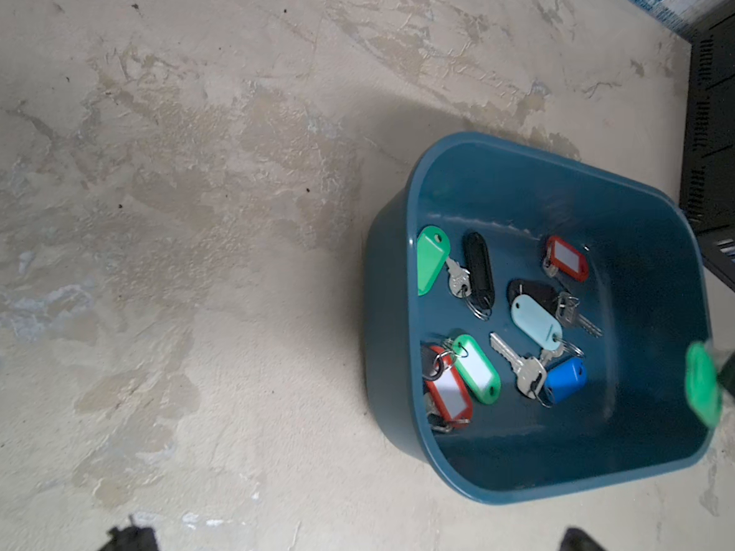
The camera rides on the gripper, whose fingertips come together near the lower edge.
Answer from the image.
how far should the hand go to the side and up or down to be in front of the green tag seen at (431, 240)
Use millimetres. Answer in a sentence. Lining up the fingers on the green tag seen at (431, 240) means moving them 46 mm to the right and 7 mm up.
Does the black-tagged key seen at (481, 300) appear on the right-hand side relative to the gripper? yes
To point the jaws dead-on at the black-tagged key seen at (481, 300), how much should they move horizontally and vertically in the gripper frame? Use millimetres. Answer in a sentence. To center the black-tagged key seen at (481, 300) on the tool axis, the gripper moves 80 mm to the right and 28 mm down.
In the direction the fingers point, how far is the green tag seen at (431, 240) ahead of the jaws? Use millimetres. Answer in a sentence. In the pointing direction, the distance still to close between the jaws and the green tag seen at (431, 240) is 189 mm.
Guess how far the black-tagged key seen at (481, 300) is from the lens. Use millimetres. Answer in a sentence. The black-tagged key seen at (481, 300) sits 271 mm from the camera.
